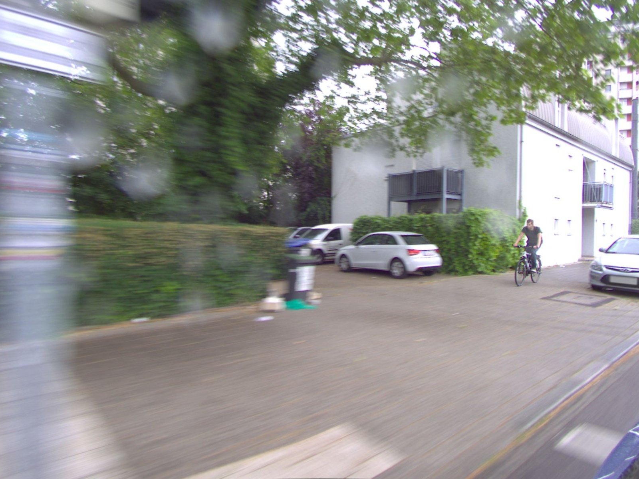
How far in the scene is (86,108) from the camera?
183cm

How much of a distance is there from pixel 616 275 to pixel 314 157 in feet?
50.2

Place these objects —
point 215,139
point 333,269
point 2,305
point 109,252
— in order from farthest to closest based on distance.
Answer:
point 333,269 > point 215,139 > point 109,252 > point 2,305

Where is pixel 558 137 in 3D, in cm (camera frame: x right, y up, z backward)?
(1038, 427, -1701)

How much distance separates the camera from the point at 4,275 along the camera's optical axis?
492cm

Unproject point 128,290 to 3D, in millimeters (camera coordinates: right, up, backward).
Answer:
(-2847, -731, -5945)

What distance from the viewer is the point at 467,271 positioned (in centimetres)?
1293

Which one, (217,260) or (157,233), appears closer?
(157,233)

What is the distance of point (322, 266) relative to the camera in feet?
51.9

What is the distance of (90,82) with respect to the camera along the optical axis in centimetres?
186

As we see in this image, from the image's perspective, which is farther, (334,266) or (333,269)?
(334,266)

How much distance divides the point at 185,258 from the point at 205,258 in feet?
1.07

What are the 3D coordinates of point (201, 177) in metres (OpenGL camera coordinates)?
(-2.28, 1.16, -7.70)

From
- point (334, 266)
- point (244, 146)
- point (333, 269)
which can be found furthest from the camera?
point (334, 266)

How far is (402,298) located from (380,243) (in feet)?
15.0

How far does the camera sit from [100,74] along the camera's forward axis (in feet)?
5.80

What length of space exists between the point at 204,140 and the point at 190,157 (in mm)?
399

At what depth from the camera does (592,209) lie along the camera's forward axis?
827 inches

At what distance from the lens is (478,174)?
15870mm

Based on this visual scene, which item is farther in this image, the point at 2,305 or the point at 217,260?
the point at 217,260

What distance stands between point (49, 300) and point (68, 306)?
0.90 ft

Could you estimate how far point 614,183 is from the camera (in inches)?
776

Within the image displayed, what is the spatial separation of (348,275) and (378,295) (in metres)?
4.14
